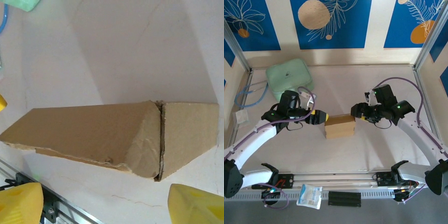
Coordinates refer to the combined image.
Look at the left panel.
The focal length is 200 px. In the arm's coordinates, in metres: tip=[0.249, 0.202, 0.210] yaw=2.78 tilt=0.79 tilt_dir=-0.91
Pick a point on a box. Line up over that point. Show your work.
Box: at (94, 134)
Where the gripper would land: (210, 138)
Offset right in the picture ~ -0.027 m
Offset up in the picture ~ 0.024 m
Picture right, in the arm's axes = (cos(yaw), sin(yaw)) = (cos(2.78), sin(2.78)) = (-0.935, 0.354)
Picture up, in the arm's axes = (-sin(yaw), cos(yaw)) = (-0.354, -0.935)
Move = offset right * picture right + offset up * picture up = -0.027 * (-0.935, 0.354) + 0.024 * (-0.354, -0.935) = (0.017, -0.032) m
New position = tip + move = (0.249, 0.202) + (0.017, -0.032) = (0.266, 0.170) m
Distance to move = sqrt(0.017**2 + (-0.032)**2) = 0.036 m
Lined up before the move (within 0.02 m)? 0.036 >= 0.02, so no
